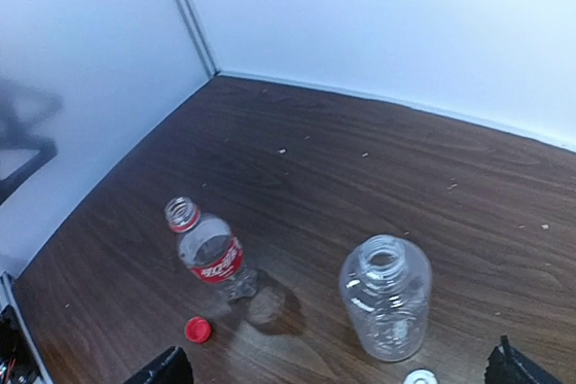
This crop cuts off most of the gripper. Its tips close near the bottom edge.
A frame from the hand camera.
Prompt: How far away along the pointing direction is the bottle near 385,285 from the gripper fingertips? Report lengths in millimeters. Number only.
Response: 113

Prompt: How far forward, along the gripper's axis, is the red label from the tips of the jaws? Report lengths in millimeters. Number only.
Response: 208

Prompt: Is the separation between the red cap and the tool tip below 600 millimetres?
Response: yep

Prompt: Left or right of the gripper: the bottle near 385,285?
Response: right

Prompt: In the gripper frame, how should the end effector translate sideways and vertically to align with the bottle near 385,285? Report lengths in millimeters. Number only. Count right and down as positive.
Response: [31, 60]

